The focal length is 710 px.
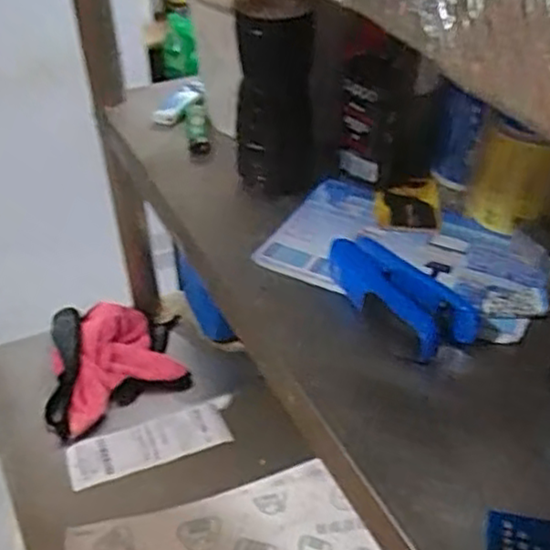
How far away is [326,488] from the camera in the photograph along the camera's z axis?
67.4 cm

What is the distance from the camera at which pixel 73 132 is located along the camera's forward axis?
4.039ft

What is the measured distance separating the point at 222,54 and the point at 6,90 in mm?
746

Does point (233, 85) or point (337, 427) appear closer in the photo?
point (337, 427)

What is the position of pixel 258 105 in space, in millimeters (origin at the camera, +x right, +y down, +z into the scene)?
(-12, -132, 574)

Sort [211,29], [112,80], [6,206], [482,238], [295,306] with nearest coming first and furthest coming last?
[295,306]
[482,238]
[211,29]
[112,80]
[6,206]

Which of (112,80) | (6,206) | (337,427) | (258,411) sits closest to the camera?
(337,427)

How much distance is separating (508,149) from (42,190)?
1.009 metres

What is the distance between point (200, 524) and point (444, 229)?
13.38 inches

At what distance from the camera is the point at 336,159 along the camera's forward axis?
62.4 cm

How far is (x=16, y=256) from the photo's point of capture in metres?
1.466

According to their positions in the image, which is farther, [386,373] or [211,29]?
[211,29]

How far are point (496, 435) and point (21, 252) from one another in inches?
48.33

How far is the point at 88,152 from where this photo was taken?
124.7cm

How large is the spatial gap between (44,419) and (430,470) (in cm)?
51.3

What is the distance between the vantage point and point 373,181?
616mm

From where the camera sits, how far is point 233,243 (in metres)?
0.565

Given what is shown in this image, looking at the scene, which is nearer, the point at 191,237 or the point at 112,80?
the point at 191,237

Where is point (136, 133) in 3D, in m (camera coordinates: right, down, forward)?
(-0.128, -0.130, 0.685)

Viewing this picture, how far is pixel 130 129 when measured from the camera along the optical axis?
686 mm

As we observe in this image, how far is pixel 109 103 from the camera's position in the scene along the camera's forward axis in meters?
0.725

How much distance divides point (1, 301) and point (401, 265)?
1237 millimetres

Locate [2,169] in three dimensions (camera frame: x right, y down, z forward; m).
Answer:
(-0.498, -0.191, 1.352)
